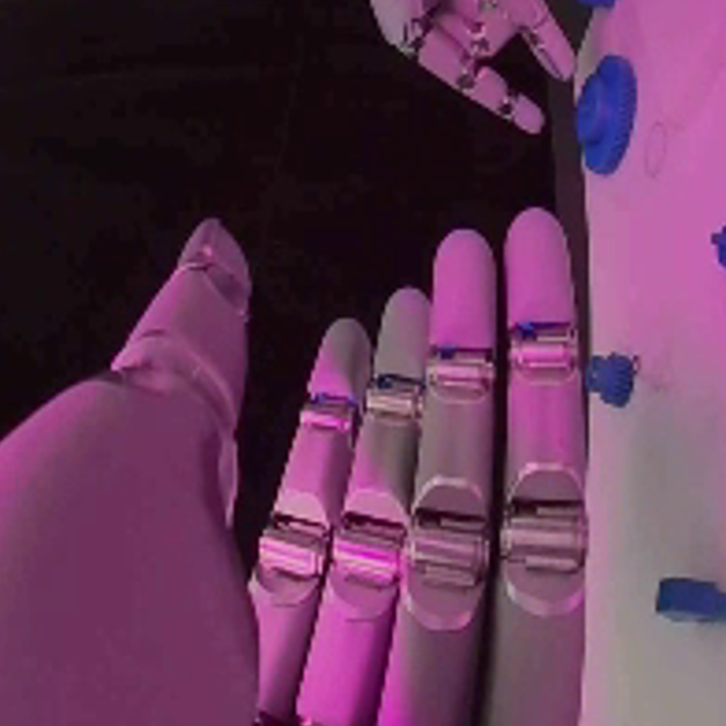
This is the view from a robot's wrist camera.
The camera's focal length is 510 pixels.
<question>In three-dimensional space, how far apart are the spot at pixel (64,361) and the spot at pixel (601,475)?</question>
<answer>64.7 centimeters</answer>
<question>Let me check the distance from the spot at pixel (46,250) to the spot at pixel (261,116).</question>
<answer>It's about 38.4 centimeters.</answer>
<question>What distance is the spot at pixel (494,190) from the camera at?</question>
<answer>The spot at pixel (494,190) sits about 73.5 centimeters away.</answer>
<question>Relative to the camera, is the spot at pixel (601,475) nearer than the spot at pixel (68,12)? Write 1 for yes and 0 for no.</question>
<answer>1</answer>
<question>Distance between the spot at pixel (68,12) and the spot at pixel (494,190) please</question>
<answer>They're about 90.0 centimeters apart.</answer>
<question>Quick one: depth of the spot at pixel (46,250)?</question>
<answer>66.9 centimeters, roughly.</answer>
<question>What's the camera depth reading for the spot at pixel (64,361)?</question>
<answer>Its depth is about 61.3 centimeters.</answer>
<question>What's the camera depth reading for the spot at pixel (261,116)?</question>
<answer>The depth is 76.1 centimeters.</answer>
